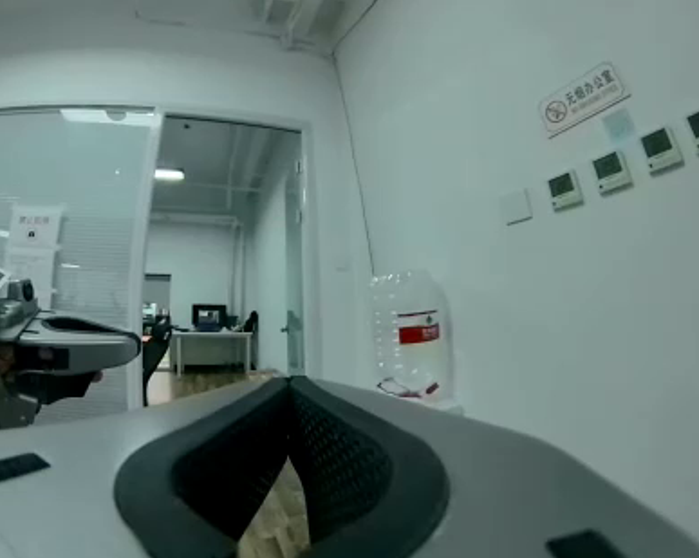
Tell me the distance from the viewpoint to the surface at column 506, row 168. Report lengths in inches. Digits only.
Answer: 31
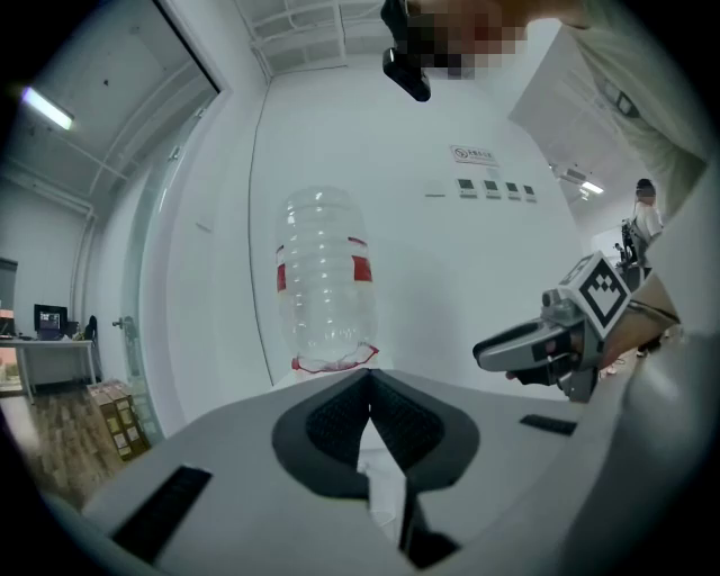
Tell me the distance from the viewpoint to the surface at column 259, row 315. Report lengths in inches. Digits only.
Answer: 23
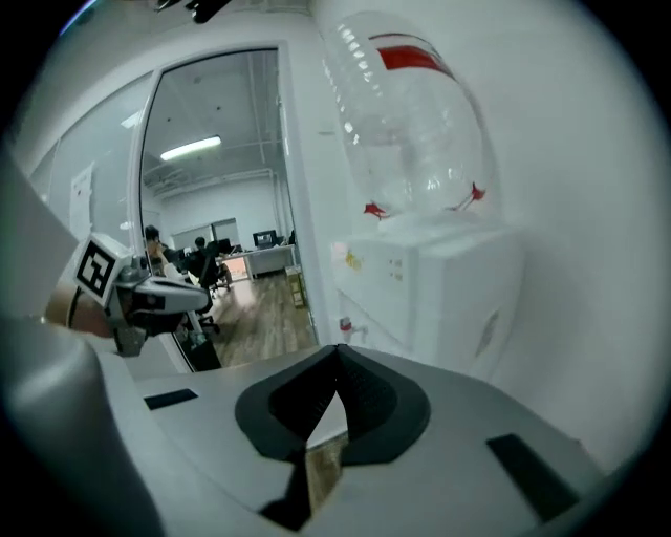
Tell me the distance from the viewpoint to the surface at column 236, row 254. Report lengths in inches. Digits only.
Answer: 145
